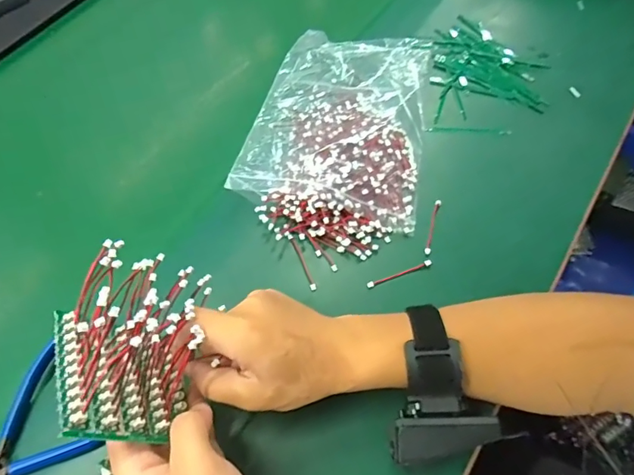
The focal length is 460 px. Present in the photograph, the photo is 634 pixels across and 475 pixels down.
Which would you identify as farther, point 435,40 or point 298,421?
point 435,40

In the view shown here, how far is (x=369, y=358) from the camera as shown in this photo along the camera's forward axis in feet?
0.99

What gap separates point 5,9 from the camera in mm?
632

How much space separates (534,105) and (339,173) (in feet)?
0.76

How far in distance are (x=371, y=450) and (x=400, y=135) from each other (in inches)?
11.34

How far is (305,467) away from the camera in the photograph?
13.20 inches

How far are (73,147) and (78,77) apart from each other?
147 mm

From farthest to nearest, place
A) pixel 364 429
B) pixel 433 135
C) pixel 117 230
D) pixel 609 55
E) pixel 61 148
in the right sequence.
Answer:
pixel 117 230, pixel 61 148, pixel 609 55, pixel 433 135, pixel 364 429

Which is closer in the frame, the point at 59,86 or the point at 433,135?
the point at 433,135

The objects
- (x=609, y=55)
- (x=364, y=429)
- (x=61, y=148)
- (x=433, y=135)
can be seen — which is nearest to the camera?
(x=364, y=429)

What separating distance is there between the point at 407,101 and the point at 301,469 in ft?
1.19

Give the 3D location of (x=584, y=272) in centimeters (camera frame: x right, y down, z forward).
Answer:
(43.8, 5.7, 75.9)

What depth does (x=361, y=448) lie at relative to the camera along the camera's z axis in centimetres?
34.1

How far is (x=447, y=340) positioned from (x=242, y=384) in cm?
13.4

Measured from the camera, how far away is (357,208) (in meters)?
0.41

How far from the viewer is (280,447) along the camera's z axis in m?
0.34

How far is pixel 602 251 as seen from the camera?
0.77 metres

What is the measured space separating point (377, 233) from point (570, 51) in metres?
0.34

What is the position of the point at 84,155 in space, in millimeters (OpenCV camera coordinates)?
(-514, -182, 1014)

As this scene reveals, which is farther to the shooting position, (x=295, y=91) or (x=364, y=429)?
(x=295, y=91)

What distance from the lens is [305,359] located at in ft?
0.96

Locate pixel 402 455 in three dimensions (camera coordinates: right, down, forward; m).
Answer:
(0.055, 0.141, 0.301)

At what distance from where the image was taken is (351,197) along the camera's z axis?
407mm
